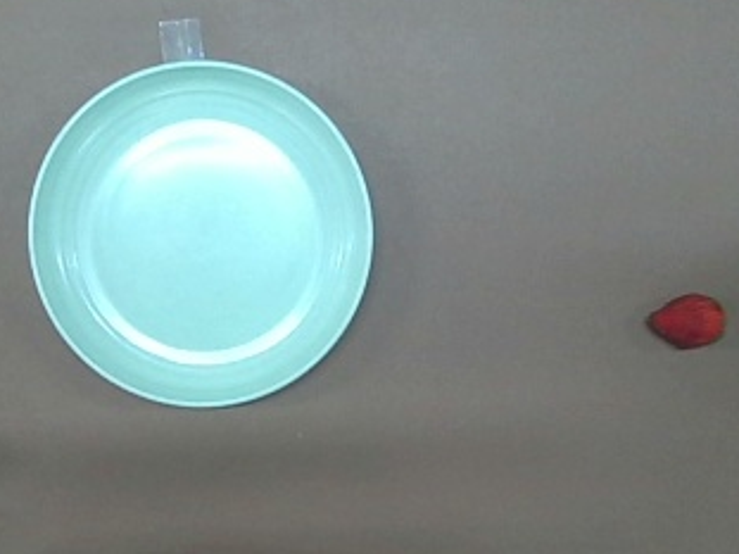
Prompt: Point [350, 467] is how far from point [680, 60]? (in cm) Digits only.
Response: 31

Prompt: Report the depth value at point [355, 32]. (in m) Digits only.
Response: 0.55

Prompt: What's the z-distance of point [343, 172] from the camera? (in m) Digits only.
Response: 0.53

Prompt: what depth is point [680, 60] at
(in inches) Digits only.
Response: 22

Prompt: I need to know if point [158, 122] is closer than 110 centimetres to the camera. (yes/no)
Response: yes

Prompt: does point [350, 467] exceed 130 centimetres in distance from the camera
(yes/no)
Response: no

